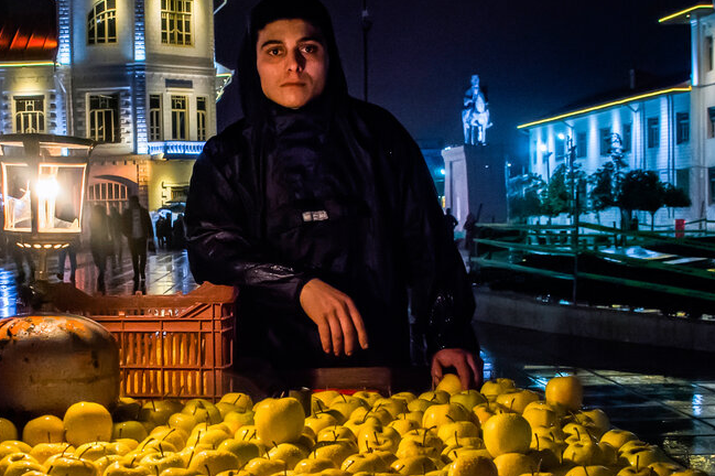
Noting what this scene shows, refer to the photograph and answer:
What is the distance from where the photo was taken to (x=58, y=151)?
7.08 m

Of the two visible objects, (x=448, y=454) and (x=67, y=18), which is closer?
(x=448, y=454)

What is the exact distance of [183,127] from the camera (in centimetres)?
5064

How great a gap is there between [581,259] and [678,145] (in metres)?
49.8

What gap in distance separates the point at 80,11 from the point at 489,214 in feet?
65.9

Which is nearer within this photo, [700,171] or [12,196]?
[12,196]

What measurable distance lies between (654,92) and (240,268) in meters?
64.9

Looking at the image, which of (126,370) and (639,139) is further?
(639,139)

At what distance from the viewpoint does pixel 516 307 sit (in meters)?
15.1

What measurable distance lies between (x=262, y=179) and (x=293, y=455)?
160 centimetres

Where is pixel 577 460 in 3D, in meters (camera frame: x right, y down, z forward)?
(0.62, 0.62, 3.29)

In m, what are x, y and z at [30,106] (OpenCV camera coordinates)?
(-15.59, -6.29, 54.10)

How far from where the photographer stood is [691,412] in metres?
8.28

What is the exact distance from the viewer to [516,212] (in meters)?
74.8

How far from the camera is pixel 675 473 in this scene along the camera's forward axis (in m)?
2.95

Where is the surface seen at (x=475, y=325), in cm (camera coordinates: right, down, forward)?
(155, 117, 1548)

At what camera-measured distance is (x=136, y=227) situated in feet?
76.6

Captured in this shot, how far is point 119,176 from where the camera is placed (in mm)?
49195

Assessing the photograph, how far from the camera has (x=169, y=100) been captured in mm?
50068

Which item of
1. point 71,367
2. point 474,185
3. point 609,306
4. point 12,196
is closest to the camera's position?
point 71,367

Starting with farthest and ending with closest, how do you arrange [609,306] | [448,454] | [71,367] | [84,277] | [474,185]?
[474,185] > [84,277] > [609,306] > [71,367] > [448,454]

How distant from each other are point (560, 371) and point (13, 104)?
157ft

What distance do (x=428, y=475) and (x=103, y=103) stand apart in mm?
48984
